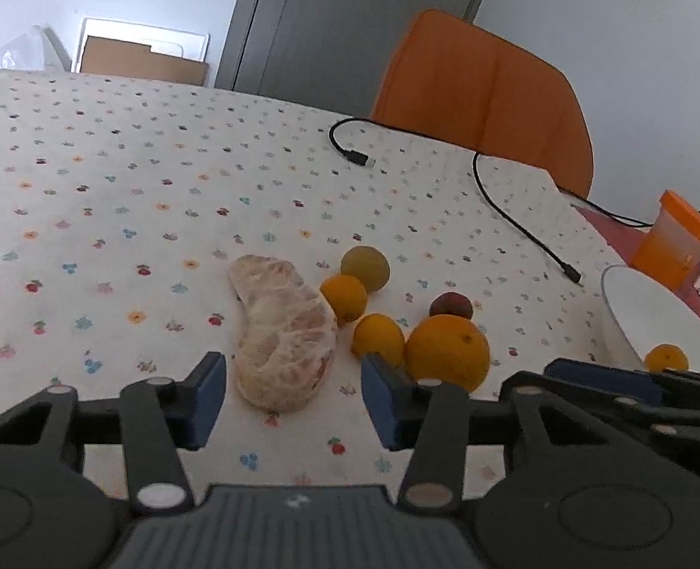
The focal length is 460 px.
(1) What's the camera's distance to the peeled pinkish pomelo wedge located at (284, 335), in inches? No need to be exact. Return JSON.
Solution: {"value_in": 7}
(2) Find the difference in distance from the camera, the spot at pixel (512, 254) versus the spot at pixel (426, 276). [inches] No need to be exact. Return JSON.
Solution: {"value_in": 3}
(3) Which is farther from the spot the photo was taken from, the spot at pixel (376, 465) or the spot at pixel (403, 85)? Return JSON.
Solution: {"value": "spot at pixel (403, 85)"}
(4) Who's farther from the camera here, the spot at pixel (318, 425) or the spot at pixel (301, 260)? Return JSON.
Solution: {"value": "spot at pixel (301, 260)"}
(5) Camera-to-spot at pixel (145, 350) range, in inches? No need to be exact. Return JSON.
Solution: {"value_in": 7}
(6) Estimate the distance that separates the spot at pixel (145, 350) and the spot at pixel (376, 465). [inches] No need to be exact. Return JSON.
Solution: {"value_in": 4}
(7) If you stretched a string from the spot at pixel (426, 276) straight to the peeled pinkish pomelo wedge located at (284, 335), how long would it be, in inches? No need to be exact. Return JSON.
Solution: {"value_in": 5}
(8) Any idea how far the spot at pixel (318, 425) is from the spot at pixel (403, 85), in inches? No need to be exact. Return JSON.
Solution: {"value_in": 21}
